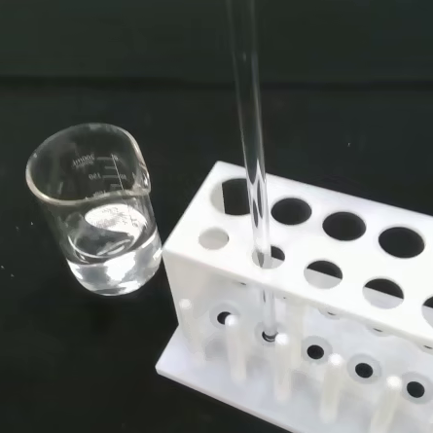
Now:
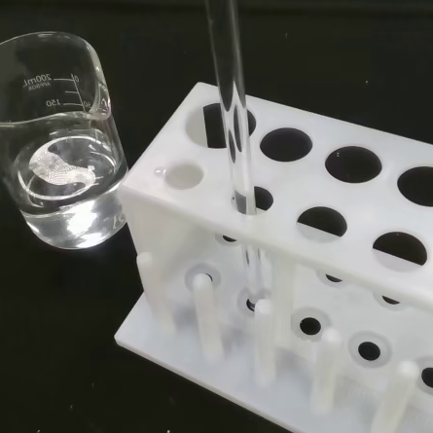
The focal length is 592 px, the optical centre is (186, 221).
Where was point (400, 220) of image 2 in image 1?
[382, 269]
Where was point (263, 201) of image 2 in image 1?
[276, 257]
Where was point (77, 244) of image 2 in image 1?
[117, 291]
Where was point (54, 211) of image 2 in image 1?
[98, 265]
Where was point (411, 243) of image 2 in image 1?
[391, 287]
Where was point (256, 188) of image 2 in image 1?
[271, 247]
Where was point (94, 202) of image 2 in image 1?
[130, 256]
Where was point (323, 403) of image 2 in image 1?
[330, 413]
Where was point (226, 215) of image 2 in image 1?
[249, 269]
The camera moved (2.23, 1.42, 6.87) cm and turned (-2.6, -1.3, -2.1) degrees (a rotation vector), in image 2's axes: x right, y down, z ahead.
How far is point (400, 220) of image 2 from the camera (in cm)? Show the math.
In image 1: (382, 269)
Lens distortion: small
With the camera's turn undone = (382, 269) rotated by (2.6, 1.3, 2.1) degrees = (395, 250)
Disparity in y = 250 - 220 = 30 px
Pixels from centre = 250 - 221 = 29 px
Depth = (focal length * move down - pixels from centre * move ahead) / disparity = (592 * 1.42 - 29 * 6.87) / 30 = (840.64 - 199.23) / 30 = 641.41 / 30 = 21.4 cm
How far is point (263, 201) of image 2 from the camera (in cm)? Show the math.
In image 1: (276, 257)
Lens distortion: small
With the camera's turn undone = (276, 257) rotated by (2.6, 1.3, 2.1) degrees = (289, 234)
Disparity in y = 234 - 201 = 33 px
Pixels from centre = 234 - 221 = 13 px
Depth = (focal length * move down - pixels from centre * move ahead) / disparity = (592 * 1.42 - 13 * 6.87) / 33 = (840.64 - 89.31) / 33 = 751.33 / 33 = 22.8 cm
